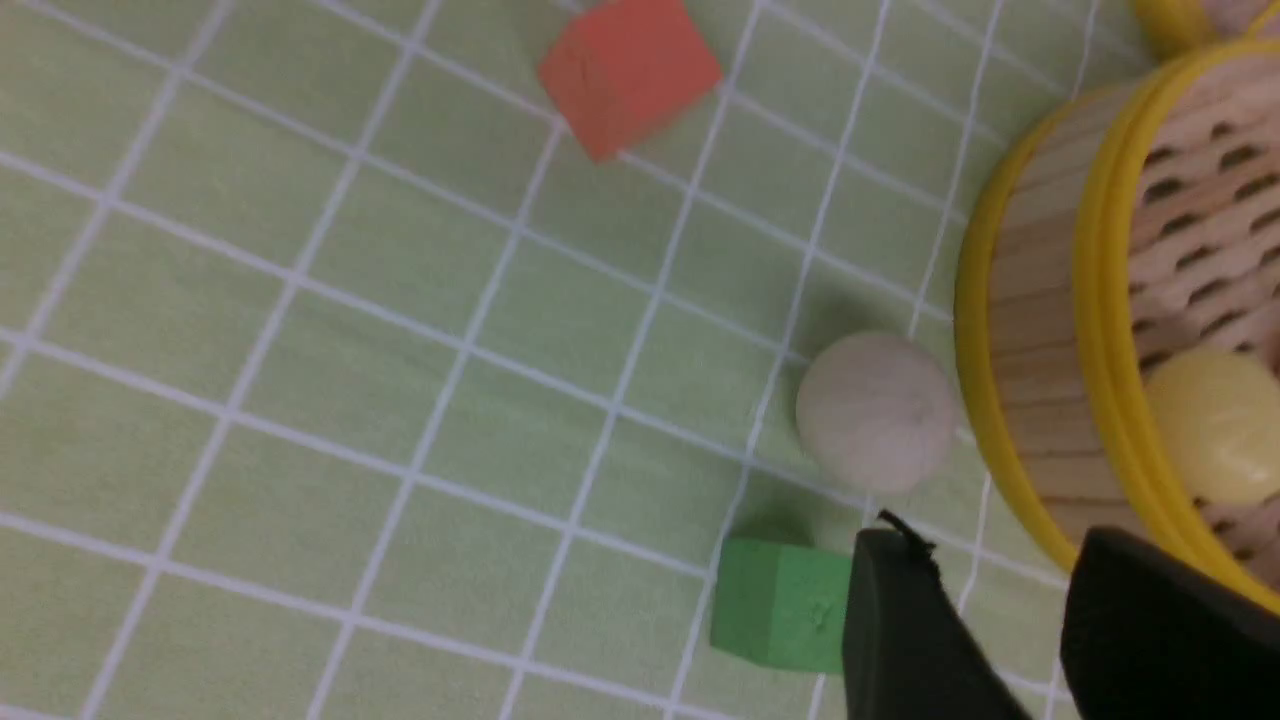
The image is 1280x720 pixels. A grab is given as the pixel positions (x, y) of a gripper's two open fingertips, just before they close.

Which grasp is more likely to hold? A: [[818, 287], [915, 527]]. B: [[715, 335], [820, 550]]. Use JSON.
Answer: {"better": "A", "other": "slips"}

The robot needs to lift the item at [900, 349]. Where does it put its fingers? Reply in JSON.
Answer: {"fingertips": [[832, 304], [868, 530]]}

